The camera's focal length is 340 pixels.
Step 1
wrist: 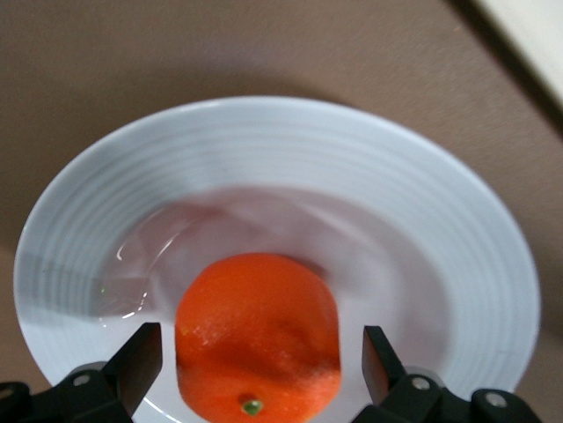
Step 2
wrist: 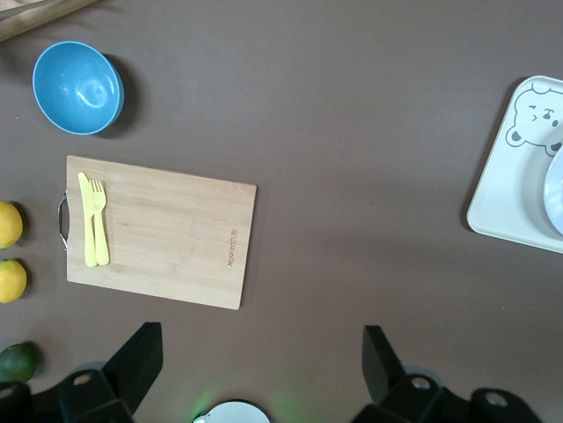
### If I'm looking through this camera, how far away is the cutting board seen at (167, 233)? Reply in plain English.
From the viewpoint of this photo, the cutting board seen at (167, 233) is 61 centimetres away.

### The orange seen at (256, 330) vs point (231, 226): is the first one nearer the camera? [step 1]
Yep

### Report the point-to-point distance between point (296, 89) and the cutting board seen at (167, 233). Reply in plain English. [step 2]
The direct distance between point (296, 89) and the cutting board seen at (167, 233) works out to 34 centimetres.

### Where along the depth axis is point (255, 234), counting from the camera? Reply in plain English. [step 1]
The z-distance from the camera to point (255, 234) is 15 centimetres.

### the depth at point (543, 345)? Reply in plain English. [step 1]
In camera coordinates, point (543, 345) has a depth of 17 centimetres.

